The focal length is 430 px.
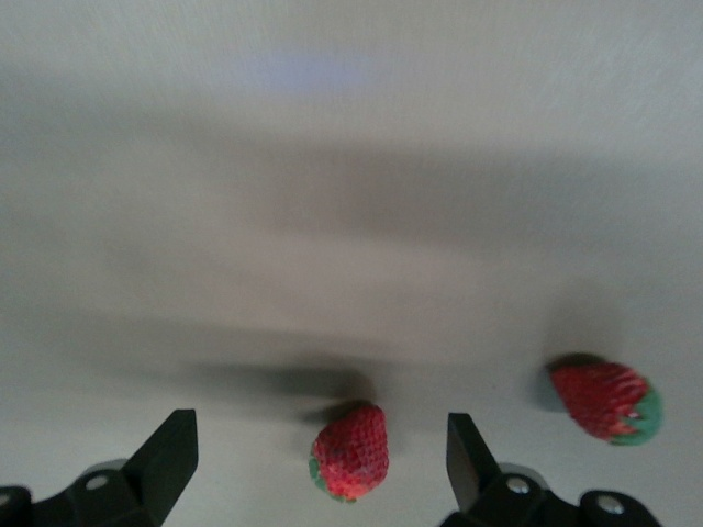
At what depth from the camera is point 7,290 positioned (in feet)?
0.521

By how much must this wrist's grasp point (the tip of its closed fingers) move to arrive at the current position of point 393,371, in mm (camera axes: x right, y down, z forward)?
(27, -15, 15)

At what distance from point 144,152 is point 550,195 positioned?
0.142 metres

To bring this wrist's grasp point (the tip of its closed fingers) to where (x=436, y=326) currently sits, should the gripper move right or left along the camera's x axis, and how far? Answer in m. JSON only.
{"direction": "right", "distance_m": 0.044}

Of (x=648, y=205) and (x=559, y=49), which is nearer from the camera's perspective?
(x=559, y=49)

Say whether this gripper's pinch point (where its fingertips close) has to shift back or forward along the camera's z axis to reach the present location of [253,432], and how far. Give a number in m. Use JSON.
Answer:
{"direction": "forward", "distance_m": 0.025}

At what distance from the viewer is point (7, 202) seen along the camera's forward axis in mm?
146

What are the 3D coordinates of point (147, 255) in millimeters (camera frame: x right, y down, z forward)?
(-76, -4, 156)

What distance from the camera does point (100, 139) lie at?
0.458 feet

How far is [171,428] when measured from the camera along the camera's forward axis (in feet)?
0.433

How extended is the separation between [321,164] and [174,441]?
0.329 feet

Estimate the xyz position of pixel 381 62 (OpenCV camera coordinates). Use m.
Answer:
(0.009, -0.064, 0.133)

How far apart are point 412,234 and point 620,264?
8.2 cm

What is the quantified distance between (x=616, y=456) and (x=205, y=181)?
21.9 centimetres

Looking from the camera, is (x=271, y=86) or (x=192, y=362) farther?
(x=192, y=362)

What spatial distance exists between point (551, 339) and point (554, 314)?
12 mm

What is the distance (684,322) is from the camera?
173 mm

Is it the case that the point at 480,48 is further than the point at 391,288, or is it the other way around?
the point at 391,288

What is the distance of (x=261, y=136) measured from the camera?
141 millimetres

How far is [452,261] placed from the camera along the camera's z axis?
16.0 cm

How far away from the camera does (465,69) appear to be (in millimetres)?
135

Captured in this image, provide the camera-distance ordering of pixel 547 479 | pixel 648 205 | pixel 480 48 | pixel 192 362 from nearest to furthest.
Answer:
1. pixel 480 48
2. pixel 648 205
3. pixel 192 362
4. pixel 547 479

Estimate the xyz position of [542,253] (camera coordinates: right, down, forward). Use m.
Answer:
(0.071, -0.005, 0.160)

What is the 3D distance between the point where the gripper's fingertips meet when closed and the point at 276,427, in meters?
0.036

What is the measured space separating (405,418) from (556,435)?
71mm

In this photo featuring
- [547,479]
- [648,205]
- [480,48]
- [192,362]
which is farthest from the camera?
[547,479]

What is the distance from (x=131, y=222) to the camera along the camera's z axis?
0.494 ft
